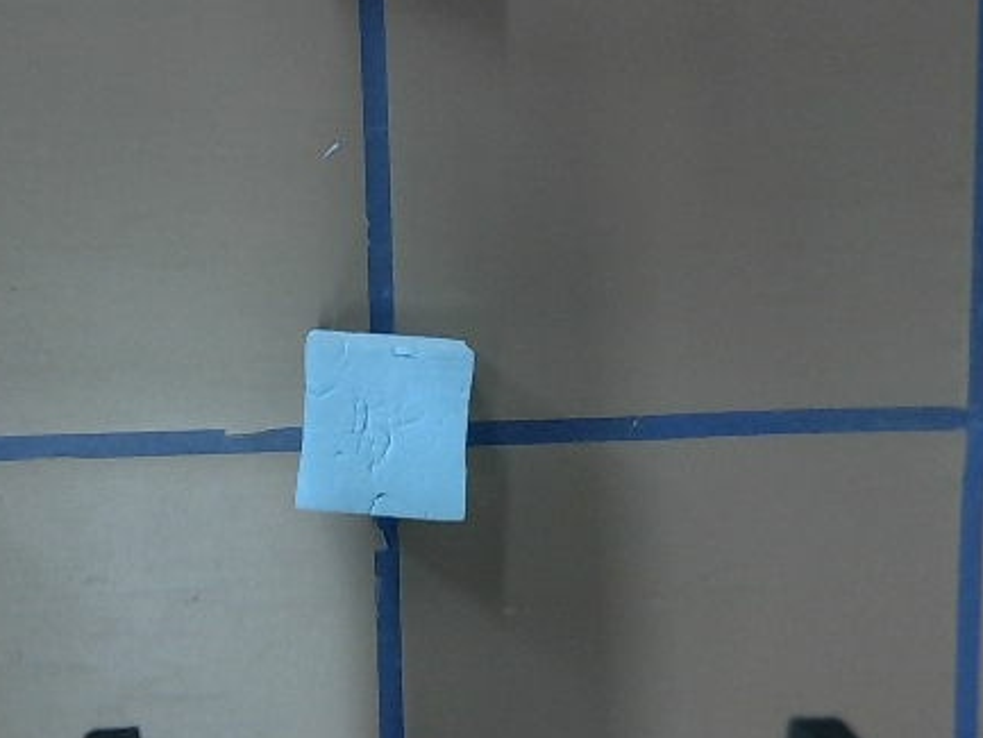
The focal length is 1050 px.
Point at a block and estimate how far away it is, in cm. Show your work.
Location: (387, 398)
Edge pixels: (379, 514), (390, 337)
Apparent size = √((390 - 379)² + (514 - 337)²) = 177 px
Real size ≈ 6.1 cm
Distance = focal length · real size / apparent size = 1050 · 6.1 / 177 = 36.2 cm
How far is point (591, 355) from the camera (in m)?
0.42
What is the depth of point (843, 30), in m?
0.41
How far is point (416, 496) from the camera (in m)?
0.36
